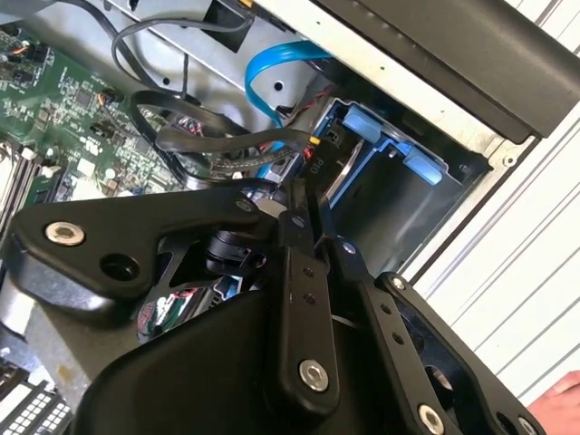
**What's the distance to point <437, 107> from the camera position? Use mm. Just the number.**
135

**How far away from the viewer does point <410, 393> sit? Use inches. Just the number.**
2.7

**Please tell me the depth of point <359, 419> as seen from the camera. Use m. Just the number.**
0.068

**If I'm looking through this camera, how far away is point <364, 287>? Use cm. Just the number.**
10.2

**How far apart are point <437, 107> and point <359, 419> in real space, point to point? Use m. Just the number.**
0.112

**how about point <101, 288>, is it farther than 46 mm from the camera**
Yes.

